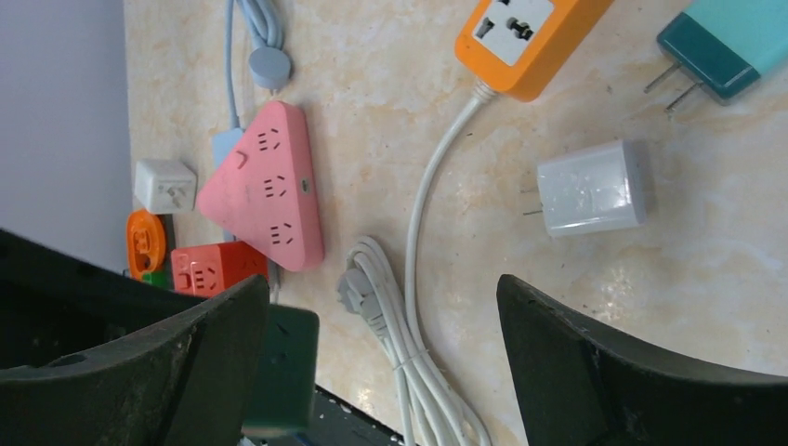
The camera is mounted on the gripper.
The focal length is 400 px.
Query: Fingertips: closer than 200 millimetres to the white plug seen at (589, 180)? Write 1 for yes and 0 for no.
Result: 1
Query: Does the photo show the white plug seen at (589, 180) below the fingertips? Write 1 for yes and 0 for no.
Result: 0
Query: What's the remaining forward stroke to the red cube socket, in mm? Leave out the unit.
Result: 116
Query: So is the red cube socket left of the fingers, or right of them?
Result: left
